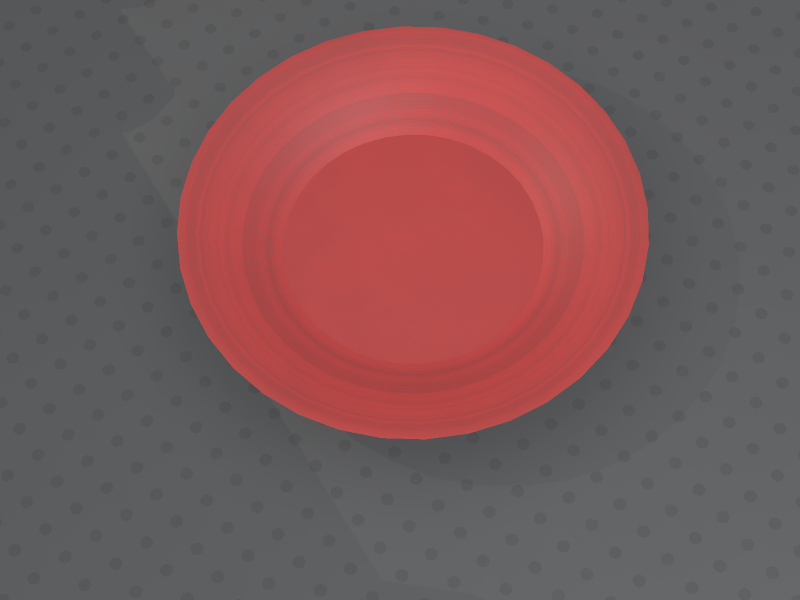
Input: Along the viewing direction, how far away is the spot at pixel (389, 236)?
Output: 713 millimeters
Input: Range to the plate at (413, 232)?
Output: 713 millimeters
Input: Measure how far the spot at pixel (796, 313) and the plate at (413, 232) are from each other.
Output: 151 millimeters
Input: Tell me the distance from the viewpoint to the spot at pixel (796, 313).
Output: 699 millimeters
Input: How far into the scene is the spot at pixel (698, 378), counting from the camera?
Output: 687 millimeters
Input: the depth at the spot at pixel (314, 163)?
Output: 726 millimeters
